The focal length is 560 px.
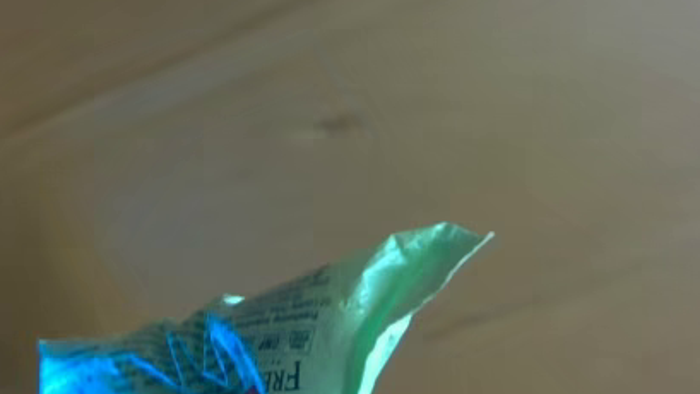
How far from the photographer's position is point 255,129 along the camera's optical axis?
0.687 ft

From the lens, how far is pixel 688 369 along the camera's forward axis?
240mm

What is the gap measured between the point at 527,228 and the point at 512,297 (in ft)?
0.096

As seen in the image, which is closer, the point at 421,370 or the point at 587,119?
the point at 587,119

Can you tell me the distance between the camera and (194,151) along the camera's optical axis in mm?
210

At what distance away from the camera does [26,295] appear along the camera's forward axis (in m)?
0.220

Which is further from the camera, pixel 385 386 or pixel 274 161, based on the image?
pixel 385 386

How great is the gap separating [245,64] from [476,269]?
0.120m

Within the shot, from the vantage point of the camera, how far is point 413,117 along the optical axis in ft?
0.691

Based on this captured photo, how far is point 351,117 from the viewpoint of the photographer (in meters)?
0.210

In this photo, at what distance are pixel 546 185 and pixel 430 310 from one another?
6.7 centimetres

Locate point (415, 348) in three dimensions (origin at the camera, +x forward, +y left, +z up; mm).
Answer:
(233, -27, -64)

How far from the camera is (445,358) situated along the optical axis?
9.24 inches

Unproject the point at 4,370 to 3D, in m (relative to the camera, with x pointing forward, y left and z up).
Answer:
(0.227, 0.151, -0.076)

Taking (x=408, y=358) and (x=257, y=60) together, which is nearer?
(x=257, y=60)

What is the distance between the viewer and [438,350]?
234 mm

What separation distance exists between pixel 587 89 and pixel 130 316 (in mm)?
200

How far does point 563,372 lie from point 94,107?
8.61 inches

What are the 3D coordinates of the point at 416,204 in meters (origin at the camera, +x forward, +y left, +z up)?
(0.218, -0.025, -0.003)

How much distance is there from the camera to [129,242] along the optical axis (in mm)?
218

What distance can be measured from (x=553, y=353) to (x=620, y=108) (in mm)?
102
